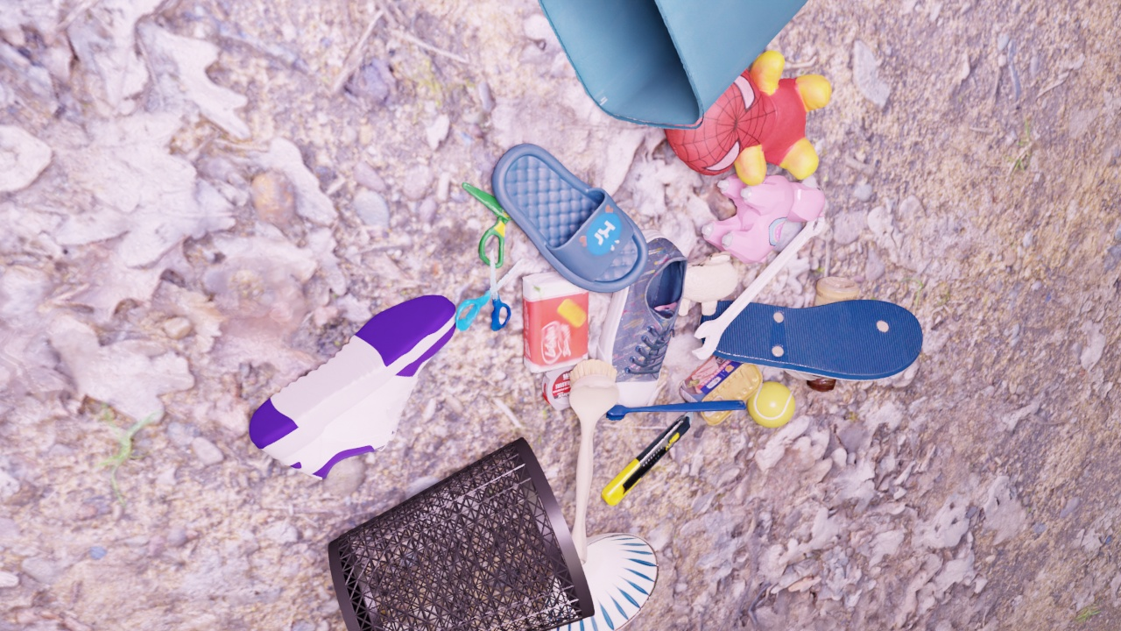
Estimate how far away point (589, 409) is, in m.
0.949
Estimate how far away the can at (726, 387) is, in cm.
107.8
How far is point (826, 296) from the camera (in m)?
1.109
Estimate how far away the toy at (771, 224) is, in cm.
100.4
